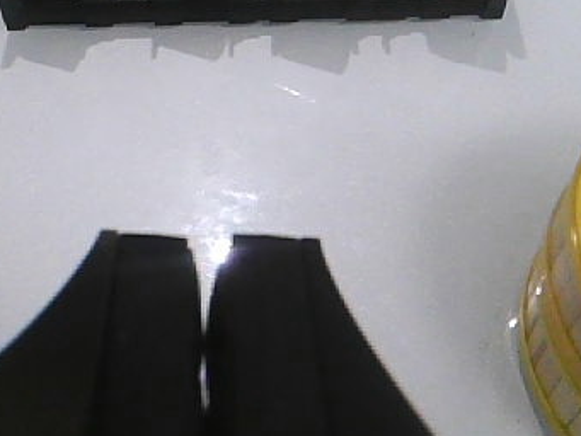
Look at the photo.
z offset the point at 167,0 from the point at 575,213 - 22.0 cm.
distant one of the point at 319,38, the point at 5,266 - The point at 319,38.
depth reading for the point at 474,172 - 58.9 cm.
distance camera to the point at 9,62 - 64.2 cm.
depth of the point at 423,385 - 51.6 cm.
